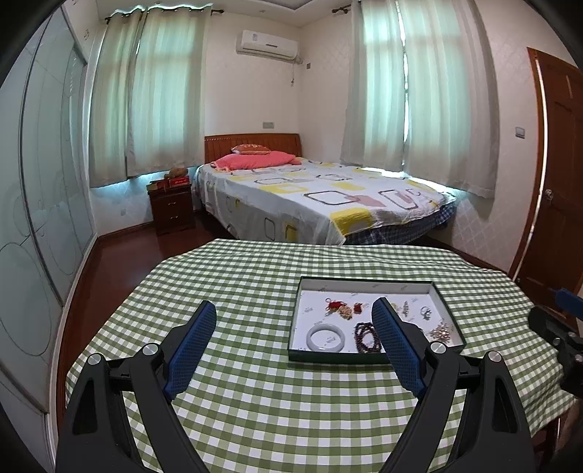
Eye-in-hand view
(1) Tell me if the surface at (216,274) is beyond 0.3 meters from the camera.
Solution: yes
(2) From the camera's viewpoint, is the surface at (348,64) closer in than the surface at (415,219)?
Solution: no
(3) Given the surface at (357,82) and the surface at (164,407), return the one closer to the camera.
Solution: The surface at (164,407), I think.
